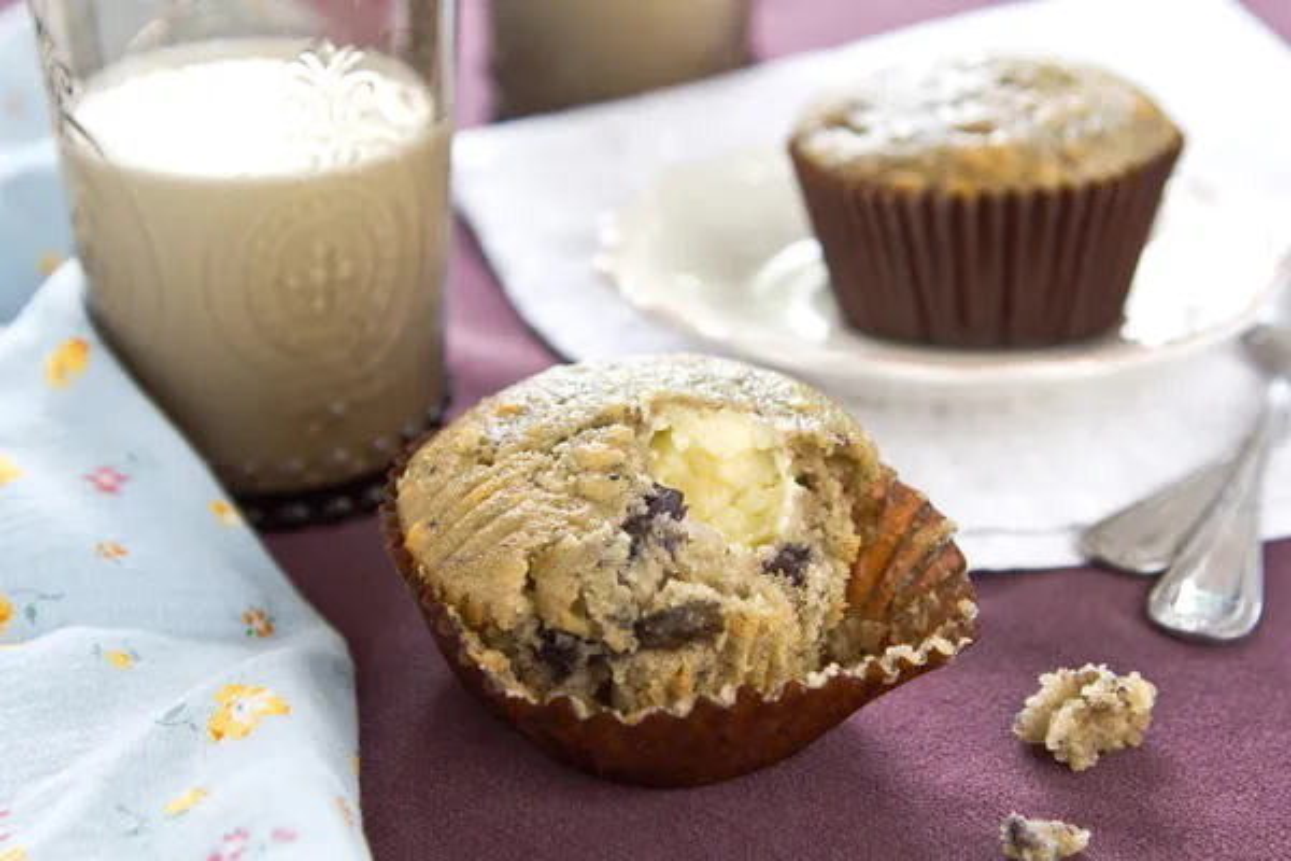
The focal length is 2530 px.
(1) Determine whether the brown paper muffin liner at pixel (741, 722) is wider than 20 cm. Write 1 for yes and 0 for no.
Solution: 0
(2) What is the longest measurement of the cake crumb at pixel (1087, 713) in cm?
Solution: around 2.0 cm
(3) The muffin at pixel (672, 567): how wide in cm?
Solution: around 5.9 cm
